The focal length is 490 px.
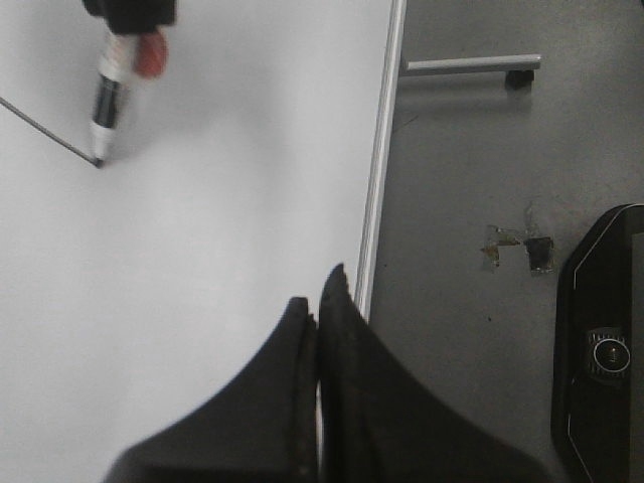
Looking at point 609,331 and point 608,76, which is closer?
point 609,331

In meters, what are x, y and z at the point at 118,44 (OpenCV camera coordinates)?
(-0.102, -0.087, 0.247)

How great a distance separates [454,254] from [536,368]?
0.265 metres

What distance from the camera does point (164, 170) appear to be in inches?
11.99

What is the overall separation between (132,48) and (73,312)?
0.145 meters

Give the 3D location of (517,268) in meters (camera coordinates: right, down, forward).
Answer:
(0.392, 0.098, 0.997)

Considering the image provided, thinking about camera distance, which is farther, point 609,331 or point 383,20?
point 609,331

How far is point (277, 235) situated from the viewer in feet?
1.130

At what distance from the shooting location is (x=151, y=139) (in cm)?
30.1

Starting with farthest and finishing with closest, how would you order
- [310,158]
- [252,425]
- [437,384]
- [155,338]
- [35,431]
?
[437,384] → [310,158] → [155,338] → [35,431] → [252,425]

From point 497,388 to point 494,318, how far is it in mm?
133

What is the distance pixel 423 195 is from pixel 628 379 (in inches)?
20.04

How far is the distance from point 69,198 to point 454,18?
109.6 centimetres

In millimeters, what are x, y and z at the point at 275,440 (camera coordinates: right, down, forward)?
(-6, 27, 61)

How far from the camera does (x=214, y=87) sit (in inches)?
12.74

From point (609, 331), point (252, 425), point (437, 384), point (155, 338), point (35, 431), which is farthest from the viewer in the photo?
point (437, 384)

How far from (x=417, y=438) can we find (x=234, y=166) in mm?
281

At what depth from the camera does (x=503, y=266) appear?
3.301 feet

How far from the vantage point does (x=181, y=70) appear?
0.313 metres

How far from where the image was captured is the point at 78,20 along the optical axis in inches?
11.88

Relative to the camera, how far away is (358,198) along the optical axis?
382 millimetres

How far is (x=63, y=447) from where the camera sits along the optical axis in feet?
0.874

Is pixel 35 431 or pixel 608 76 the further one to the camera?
pixel 608 76
